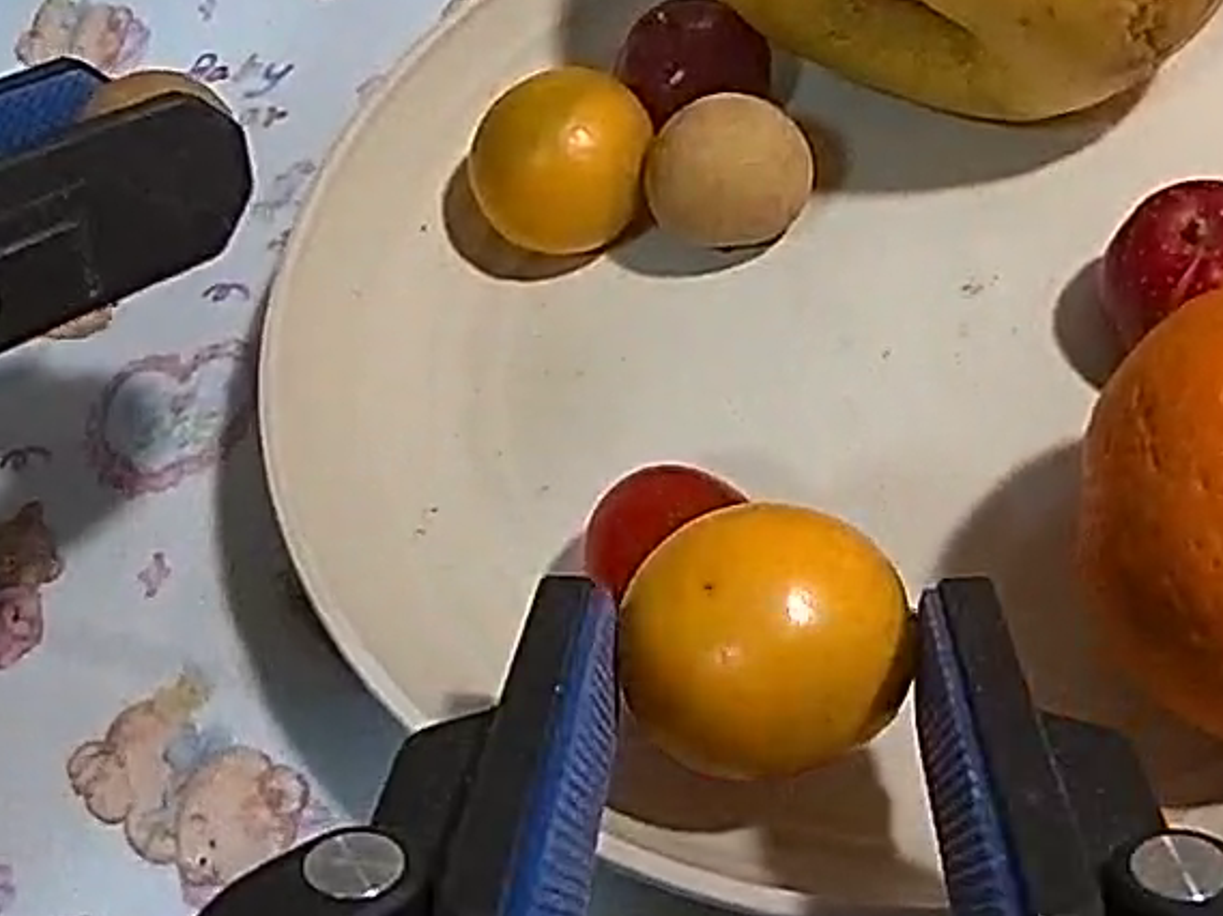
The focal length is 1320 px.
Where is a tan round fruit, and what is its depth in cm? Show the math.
Position in the image: (729, 164)
Edges: (645, 166), (812, 178)
Apparent size = √((812 − 645)² + (178 − 166)²) = 167 px
True size ≈ 2.4 cm
Distance from the camera = focal length × true size ÷ apparent size = 1320 × 2.4 ÷ 167 = 19.0 cm
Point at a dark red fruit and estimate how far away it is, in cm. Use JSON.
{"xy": [693, 52], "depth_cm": 21.2}
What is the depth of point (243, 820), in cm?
15.5
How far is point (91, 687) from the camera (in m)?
0.172
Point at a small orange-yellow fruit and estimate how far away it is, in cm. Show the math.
Position in the image: (761, 637)
Edges: (766, 502), (766, 781)
Apparent size = 781 − 502 = 279 px
True size ≈ 2.6 cm
Distance from the camera = focal length × true size ÷ apparent size = 1320 × 2.6 ÷ 279 = 12.3 cm
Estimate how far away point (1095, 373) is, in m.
0.176
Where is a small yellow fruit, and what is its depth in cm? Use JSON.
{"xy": [557, 160], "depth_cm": 19.5}
